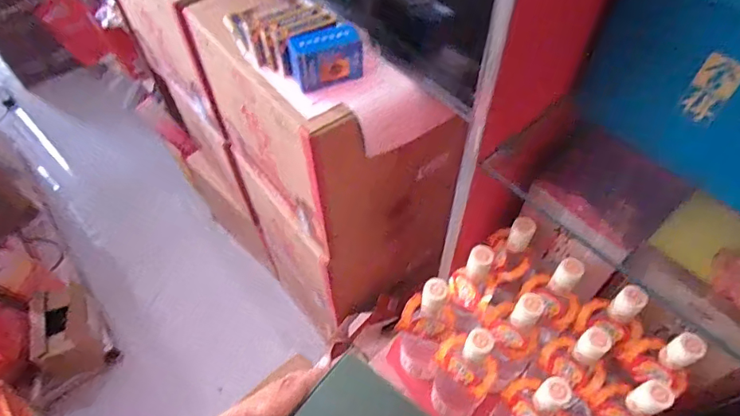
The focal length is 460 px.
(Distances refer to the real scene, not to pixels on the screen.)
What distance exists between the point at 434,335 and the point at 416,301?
0.051 m

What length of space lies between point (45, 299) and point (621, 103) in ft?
4.525

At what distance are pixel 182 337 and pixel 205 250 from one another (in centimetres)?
32.2

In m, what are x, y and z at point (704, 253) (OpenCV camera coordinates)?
(0.376, 0.051, 0.510)

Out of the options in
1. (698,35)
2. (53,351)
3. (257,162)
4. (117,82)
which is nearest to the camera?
(698,35)

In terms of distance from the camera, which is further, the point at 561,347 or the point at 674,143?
the point at 561,347

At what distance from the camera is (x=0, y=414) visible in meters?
1.003

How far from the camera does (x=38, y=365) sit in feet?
3.906

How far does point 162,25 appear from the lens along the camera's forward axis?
35.55 inches

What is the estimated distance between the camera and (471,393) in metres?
0.557

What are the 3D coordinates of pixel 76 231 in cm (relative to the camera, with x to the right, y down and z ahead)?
(-107.4, 8.7, 173.0)

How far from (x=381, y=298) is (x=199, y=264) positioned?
101.6cm

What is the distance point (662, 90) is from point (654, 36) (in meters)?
0.059

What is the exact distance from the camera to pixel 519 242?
606 millimetres

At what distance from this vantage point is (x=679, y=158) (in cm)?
49.8

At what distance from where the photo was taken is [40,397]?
1.216 metres

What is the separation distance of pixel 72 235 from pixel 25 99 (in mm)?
1106

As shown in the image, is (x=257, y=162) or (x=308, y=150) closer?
(x=308, y=150)

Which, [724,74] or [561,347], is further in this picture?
[561,347]

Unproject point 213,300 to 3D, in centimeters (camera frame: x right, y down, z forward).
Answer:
(-58.6, 34.7, 175.6)

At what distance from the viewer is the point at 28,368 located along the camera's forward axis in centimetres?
118.2

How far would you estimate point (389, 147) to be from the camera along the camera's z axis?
0.690 meters

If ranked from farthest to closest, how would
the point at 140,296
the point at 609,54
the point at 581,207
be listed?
the point at 140,296
the point at 581,207
the point at 609,54
